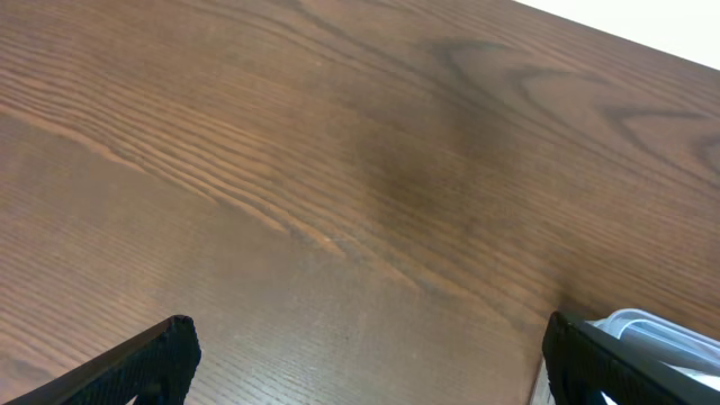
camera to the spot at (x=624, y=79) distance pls Somewhere near 39.2 cm.
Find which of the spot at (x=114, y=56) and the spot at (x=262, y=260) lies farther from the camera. The spot at (x=114, y=56), it's more distant.
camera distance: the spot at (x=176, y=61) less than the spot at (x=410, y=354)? no
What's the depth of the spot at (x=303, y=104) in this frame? Approximately 38.0 cm.
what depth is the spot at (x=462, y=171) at The camera is 36.3 cm from the spot at (x=462, y=171).
